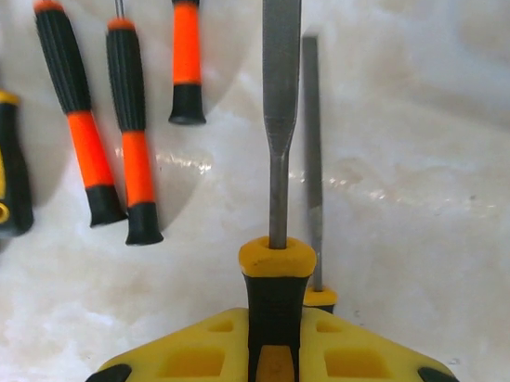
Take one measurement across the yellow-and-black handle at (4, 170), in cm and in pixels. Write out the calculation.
True size ~ 6.0 cm
Edge pixels: (1, 91), (8, 236)
Apparent size = sqrt((8 - 1)**2 + (236 - 91)**2) = 145 px
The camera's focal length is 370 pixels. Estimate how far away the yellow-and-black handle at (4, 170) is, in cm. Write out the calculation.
Distance = focal length * true size / apparent size = 370 * 6.0 / 145 = 15.3 cm
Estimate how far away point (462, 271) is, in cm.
17.9
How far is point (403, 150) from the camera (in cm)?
17.1
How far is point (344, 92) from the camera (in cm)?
16.7
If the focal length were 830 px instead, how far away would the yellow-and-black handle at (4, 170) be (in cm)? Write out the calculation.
Distance = focal length * true size / apparent size = 830 * 6.0 / 145 = 34.3 cm
